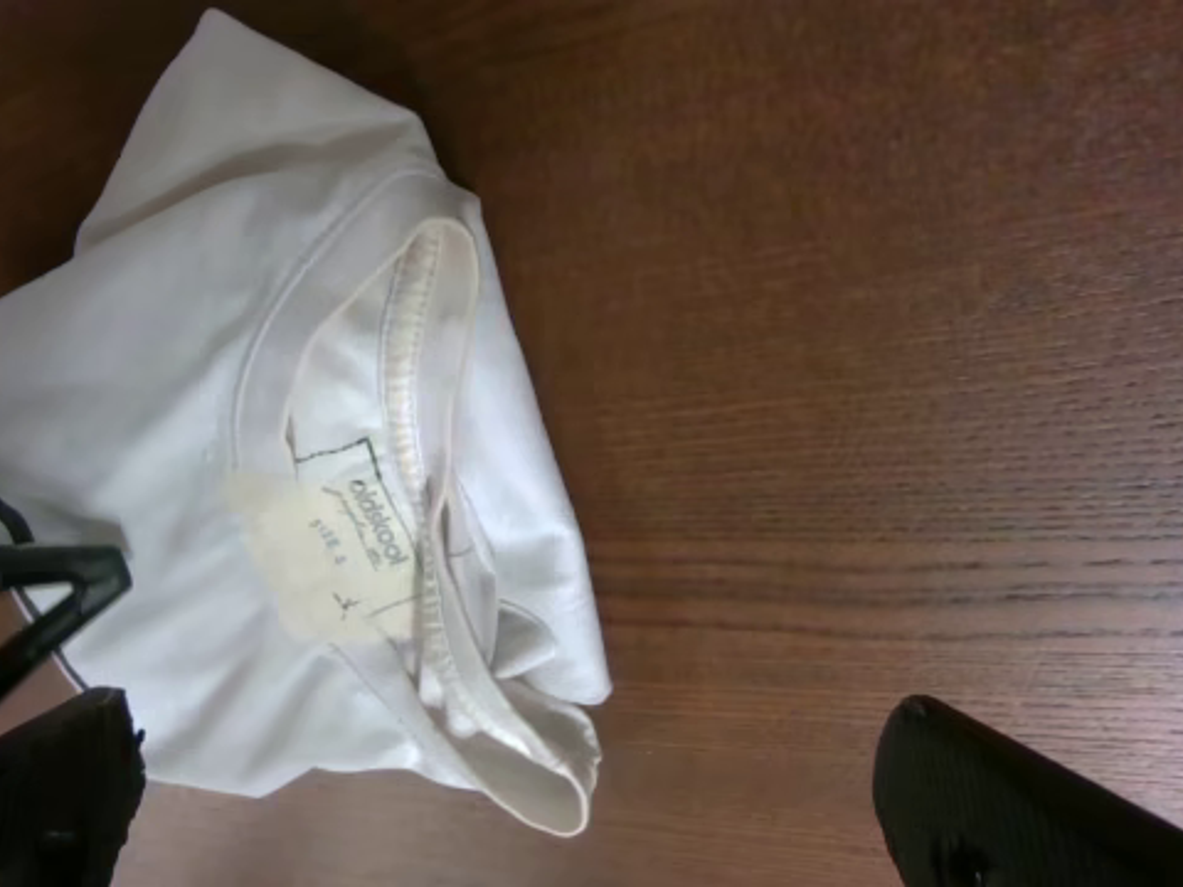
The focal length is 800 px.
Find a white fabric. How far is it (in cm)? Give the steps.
Location: (255, 368)
Edge pixels: (106, 186), (535, 823)
Apparent size = sqrt((535 - 106)^2 + (823 - 186)^2) = 768 px
Real size: about 22.5 cm
Depth = focal length * real size / apparent size = 800 * 22.5 / 768 = 23.4 cm
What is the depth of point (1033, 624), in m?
0.203
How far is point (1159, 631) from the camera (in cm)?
19.2
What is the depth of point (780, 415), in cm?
21.3
